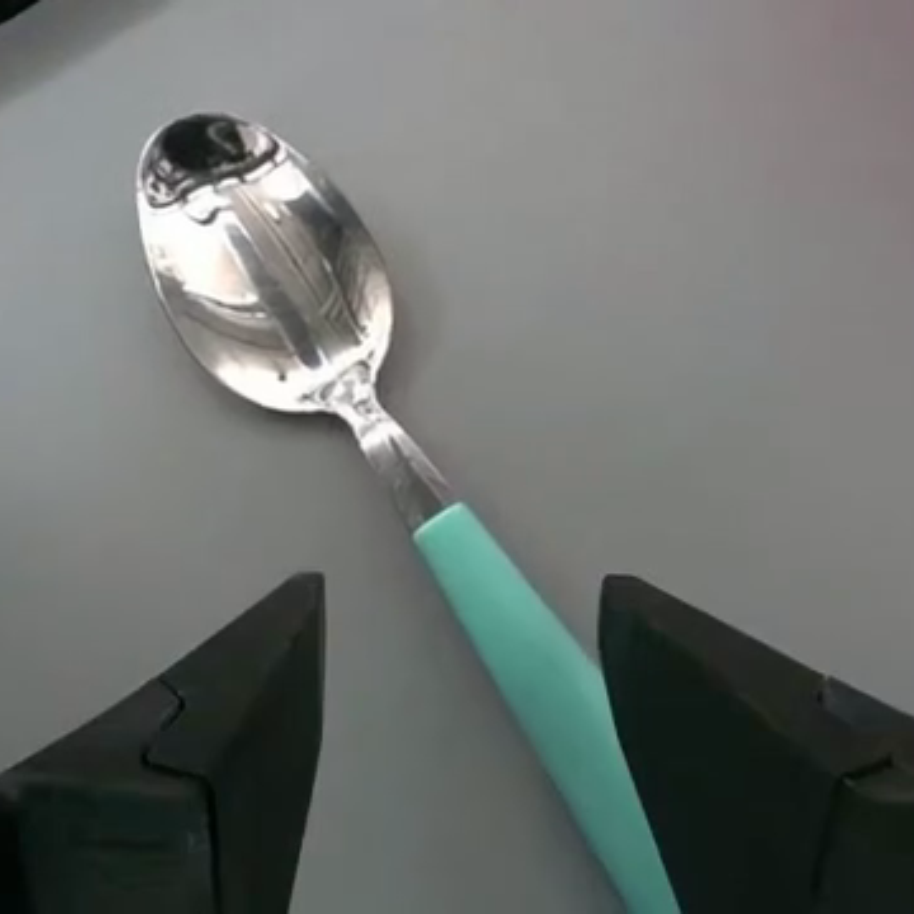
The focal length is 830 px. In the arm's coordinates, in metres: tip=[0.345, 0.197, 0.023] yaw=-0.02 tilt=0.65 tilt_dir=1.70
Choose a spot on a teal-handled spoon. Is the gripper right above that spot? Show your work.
Teal-handled spoon: at (524, 646)
Going straight down, the gripper lands at: (469, 620)
Offset right in the picture ≈ 0.008 m
Offset up in the picture ≈ -0.004 m
Picture right, in the arm's axes = (cos(yaw), sin(yaw)) = (cos(-0.02), sin(-0.02)) = (1.000, -0.020)
Picture up, in the arm's axes = (-sin(yaw), cos(yaw)) = (0.020, 1.000)
Move = offset right * picture right + offset up * picture up = 0.008 * (1.000, -0.020) + (-0.004) * (0.020, 1.000) = (0.008, -0.004) m
Goal = tip + move = (0.345, 0.197) + (0.008, -0.004) = (0.353, 0.193) m
Distance to move = sqrt(0.008^2 + (-0.004)^2) = 0.009 m
Lined up (within 0.02 m)? 0.009 < 0.02, so yes
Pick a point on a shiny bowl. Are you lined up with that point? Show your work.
Shiny bowl: at (262, 250)
Going straight down, the gripper lands at: (469, 620)
Offset right in the picture ≈ -0.033 m
Offset up in the picture ≈ 0.063 m
Picture right, in the arm's axes = (cos(yaw), sin(yaw)) = (cos(-0.02), sin(-0.02)) = (1.000, -0.020)
Picture up, in the arm's axes = (-sin(yaw), cos(yaw)) = (0.020, 1.000)
Move = offset right * picture right + offset up * picture up = -0.033 * (1.000, -0.020) + 0.063 * (0.020, 1.000) = (-0.032, 0.064) m
Goal = tip + move = (0.345, 0.197) + (-0.032, 0.064) = (0.313, 0.261) m
Distance to move = sqrt((-0.032)^2 + 0.064^2) = 0.072 m
Lined up (within 0.02 m)? 0.072 >= 0.02, so no
